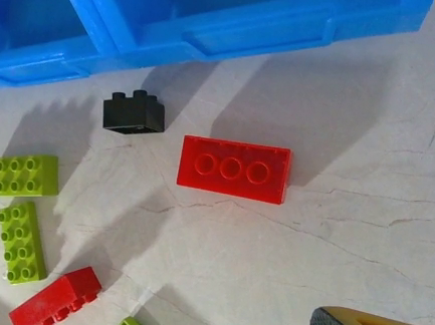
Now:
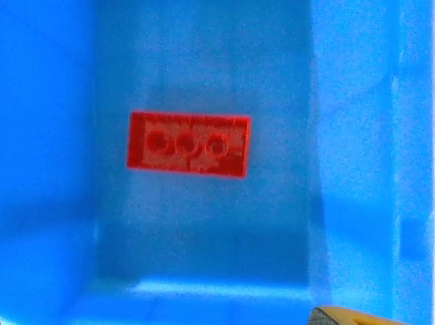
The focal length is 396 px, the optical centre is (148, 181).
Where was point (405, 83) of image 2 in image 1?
out of view
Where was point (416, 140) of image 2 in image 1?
out of view
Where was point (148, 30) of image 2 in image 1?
out of view
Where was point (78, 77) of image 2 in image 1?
out of view
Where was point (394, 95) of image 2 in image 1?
out of view
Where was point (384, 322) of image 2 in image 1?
on the gripper
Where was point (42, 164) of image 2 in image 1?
out of view
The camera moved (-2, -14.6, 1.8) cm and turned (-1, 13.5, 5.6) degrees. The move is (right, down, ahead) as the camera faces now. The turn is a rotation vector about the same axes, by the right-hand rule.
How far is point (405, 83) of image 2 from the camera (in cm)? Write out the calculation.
Match in image 1: out of view, so can't triangulate
Depth: about 11.5 cm
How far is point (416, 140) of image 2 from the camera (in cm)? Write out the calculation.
Match in image 1: out of view, so can't triangulate
Depth: about 11.4 cm
